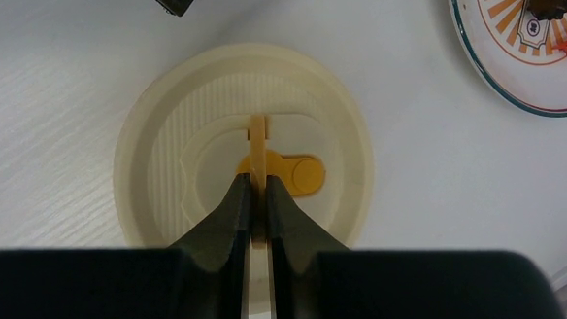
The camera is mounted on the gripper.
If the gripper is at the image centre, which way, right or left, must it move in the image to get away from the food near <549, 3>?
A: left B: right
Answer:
A
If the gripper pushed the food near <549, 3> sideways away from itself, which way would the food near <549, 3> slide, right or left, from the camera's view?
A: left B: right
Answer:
B
